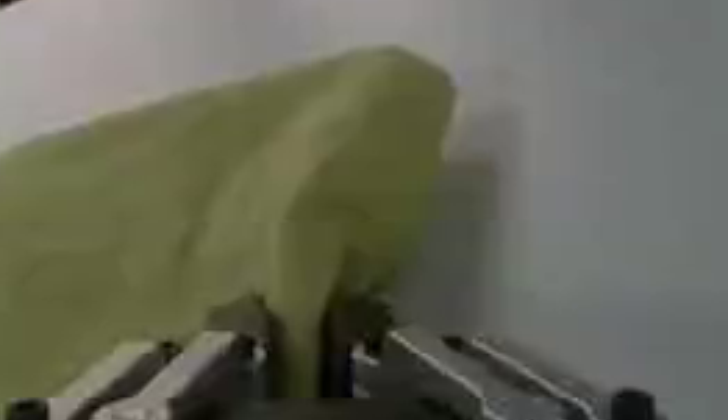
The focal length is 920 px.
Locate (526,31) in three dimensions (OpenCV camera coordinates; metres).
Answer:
(0.054, -0.060, 0.313)

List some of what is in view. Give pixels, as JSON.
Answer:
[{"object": "shirt", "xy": [131, 268]}]

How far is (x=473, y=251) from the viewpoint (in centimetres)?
24.6

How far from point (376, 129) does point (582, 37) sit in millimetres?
80

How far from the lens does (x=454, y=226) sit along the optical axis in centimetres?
25.7

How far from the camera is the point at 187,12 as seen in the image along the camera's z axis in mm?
486

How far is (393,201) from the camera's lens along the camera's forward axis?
0.841 ft

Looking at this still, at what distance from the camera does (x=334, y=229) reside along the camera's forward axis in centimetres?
24.3

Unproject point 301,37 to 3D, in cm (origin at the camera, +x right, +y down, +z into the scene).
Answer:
(-2.8, -7.5, 39.5)

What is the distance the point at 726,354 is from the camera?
0.627 feet

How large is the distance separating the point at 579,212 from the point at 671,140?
1.20 inches

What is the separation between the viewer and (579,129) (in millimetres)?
262

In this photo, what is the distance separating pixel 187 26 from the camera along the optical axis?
1.548ft
